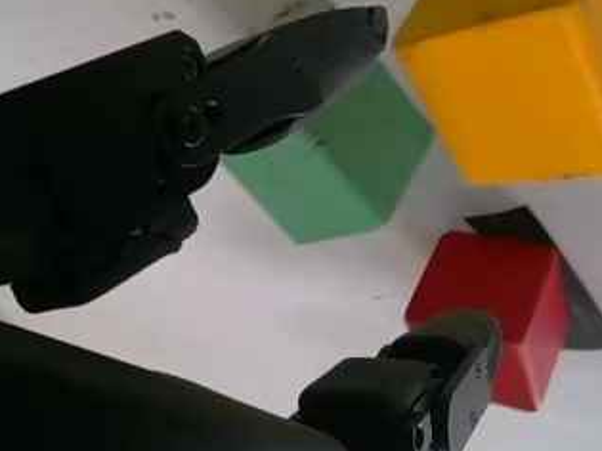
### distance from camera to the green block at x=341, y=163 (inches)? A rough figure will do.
9 in

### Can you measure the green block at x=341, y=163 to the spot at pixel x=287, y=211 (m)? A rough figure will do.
0.03 m

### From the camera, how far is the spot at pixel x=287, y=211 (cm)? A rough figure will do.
26 cm

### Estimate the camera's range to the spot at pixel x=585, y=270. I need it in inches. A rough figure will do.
11 in

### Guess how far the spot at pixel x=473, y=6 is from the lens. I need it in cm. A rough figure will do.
18 cm

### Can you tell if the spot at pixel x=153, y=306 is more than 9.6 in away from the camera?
yes

